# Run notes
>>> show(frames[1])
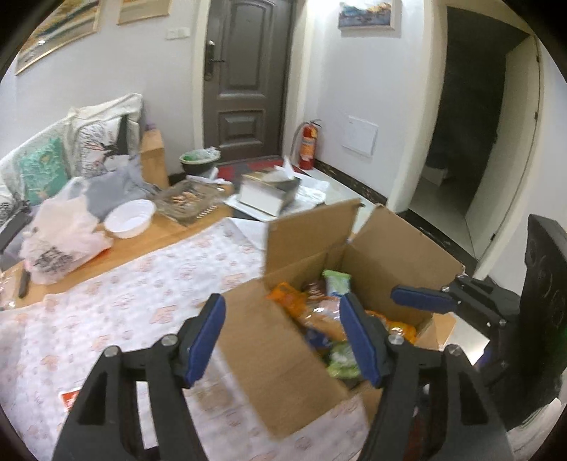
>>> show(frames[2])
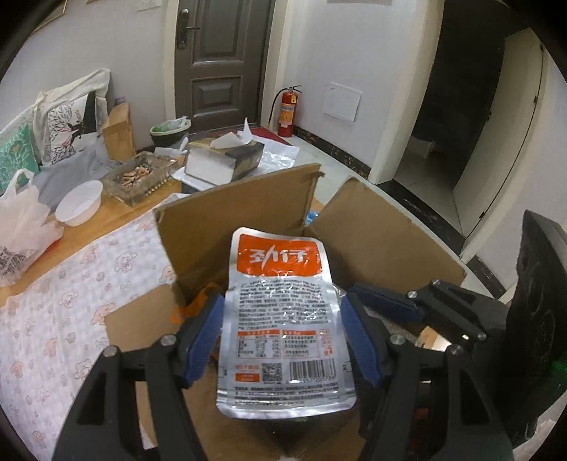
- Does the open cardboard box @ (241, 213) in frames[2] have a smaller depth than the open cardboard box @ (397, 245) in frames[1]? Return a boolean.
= true
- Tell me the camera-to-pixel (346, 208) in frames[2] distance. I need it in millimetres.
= 198
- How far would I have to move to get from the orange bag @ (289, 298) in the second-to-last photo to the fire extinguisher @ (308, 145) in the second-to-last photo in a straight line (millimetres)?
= 1966
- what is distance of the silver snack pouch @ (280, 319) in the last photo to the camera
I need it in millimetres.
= 116
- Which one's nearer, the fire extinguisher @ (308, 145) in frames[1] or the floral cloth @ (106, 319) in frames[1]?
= floral cloth
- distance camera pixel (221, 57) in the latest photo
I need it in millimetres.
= 1340
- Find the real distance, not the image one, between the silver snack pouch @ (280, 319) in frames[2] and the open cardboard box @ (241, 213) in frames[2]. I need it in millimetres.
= 79
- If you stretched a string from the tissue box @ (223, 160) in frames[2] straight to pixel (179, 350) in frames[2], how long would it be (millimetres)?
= 326
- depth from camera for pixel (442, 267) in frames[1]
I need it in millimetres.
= 211
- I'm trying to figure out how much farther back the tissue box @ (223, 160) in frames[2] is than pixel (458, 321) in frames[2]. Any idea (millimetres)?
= 238
